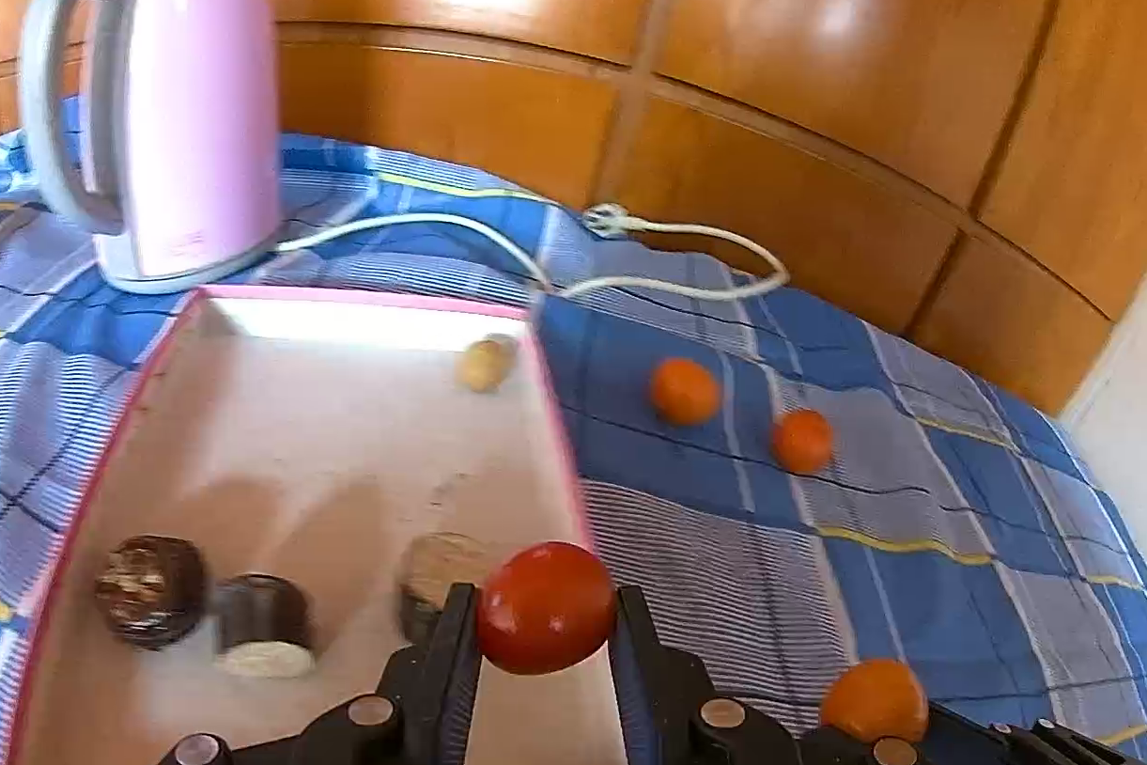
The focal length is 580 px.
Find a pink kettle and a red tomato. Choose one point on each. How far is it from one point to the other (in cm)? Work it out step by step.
Pink kettle: at (174, 195), depth ≈ 27.0 cm
Red tomato: at (550, 606), depth ≈ 10.5 cm
Offset in the image plane ≈ 28.6 cm
Depth offset = 27.0 − 10.5 = 16.5 cm
Distance = √(offset in the image plane² + depth offset²) = √(28.6² + 16.5²) = 33.0 cm
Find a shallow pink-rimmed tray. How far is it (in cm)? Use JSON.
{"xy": [294, 432], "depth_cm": 24.8}
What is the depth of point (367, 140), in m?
0.457
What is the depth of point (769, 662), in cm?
22.3
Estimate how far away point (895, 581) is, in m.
0.276
